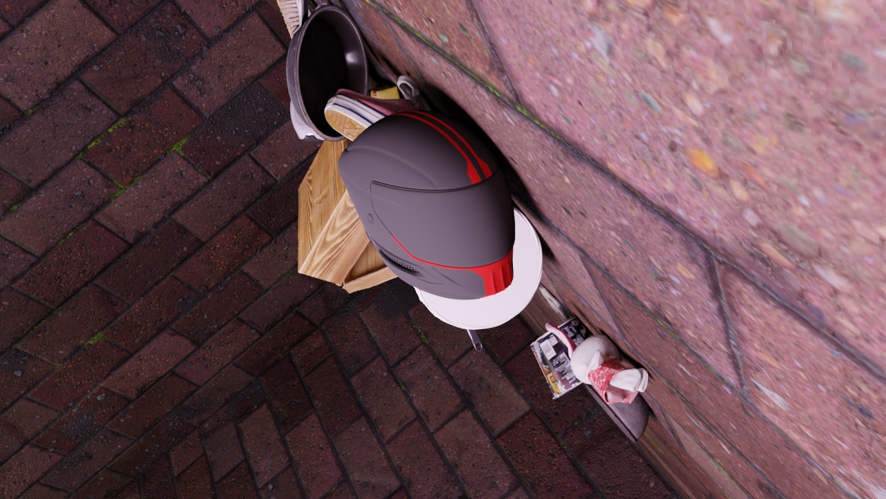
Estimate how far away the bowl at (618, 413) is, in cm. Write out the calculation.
Opposite edges: (586, 386), (636, 441)
True span ≈ 14.6 cm
Span in the image = √((636 − 586)² + (441 − 386)²) = 74 px
Focal length ≈ 640 px
Depth = focal length × true span ÷ span in the image = 640 × 14.6 ÷ 74 = 126.3 cm
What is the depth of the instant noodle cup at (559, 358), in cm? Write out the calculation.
Opposite edges: (538, 363), (591, 334)
True span ≈ 11.5 cm
Span in the image = √((591 − 538)² + (363 − 334)²) = 60 px
Depth = focal length × true span ÷ span in the image = 640 × 11.5 ÷ 60 = 122.7 cm
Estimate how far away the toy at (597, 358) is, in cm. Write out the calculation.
Opposite edges: (546, 324), (635, 398)
True span ≈ 18.3 cm
Span in the image = √((635 − 546)² + (398 − 324)²) = 116 px
Depth = focal length × true span ÷ span in the image = 640 × 18.3 ÷ 116 = 101.0 cm
